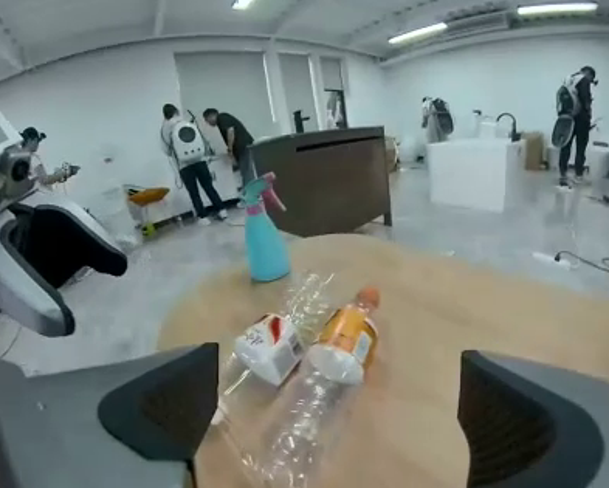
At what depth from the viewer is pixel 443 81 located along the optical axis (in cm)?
376.9

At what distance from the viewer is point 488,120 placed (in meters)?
3.38

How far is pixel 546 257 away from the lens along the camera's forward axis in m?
0.87

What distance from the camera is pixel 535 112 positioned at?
2.61 metres

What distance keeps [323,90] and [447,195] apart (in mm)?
3726

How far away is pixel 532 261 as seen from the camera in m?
0.90

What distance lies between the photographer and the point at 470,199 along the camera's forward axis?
170.5cm

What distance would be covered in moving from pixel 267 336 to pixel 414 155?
585.3cm

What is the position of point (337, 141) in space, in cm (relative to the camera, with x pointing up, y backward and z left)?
(57.4, -123.3, -17.2)

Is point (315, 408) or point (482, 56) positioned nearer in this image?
point (315, 408)

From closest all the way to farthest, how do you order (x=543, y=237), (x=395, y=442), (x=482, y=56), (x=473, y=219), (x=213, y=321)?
1. (x=395, y=442)
2. (x=213, y=321)
3. (x=543, y=237)
4. (x=473, y=219)
5. (x=482, y=56)

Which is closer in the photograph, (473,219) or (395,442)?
(395,442)

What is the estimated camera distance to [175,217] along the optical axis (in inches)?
135.95

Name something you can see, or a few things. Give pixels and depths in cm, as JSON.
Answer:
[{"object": "teal spray bottle", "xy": [265, 236], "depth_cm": 43.7}]

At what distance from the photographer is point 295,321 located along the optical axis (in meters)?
0.34

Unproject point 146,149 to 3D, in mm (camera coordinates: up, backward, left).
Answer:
(1316, -2961, 2294)

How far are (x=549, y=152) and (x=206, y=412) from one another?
509.7 centimetres

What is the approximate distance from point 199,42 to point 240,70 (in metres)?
0.83
